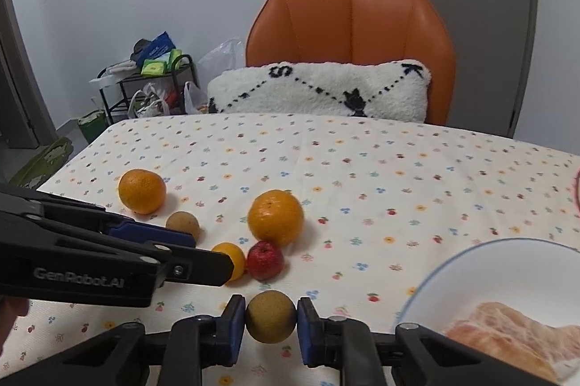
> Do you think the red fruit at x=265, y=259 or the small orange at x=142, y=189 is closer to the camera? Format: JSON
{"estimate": "red fruit"}
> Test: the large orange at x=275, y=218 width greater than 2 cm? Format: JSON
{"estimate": true}
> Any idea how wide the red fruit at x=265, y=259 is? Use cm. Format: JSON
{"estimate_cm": 2.5}
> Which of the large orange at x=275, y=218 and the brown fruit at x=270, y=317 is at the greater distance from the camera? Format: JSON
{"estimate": "large orange"}
